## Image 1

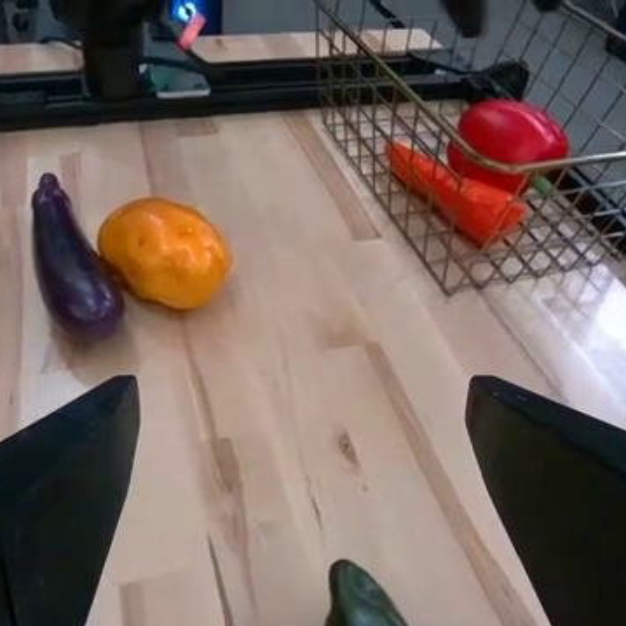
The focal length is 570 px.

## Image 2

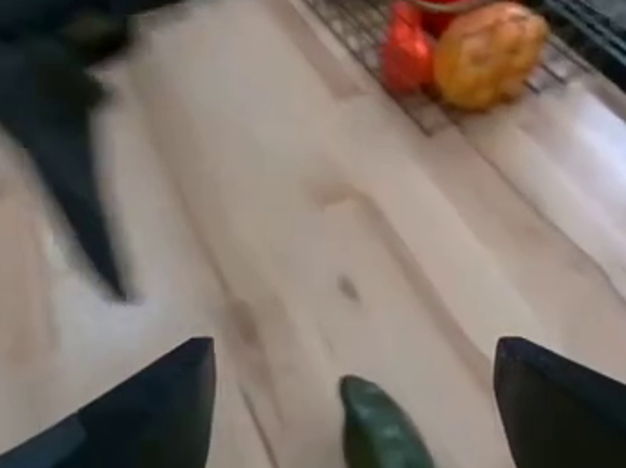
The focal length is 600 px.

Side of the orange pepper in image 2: right.
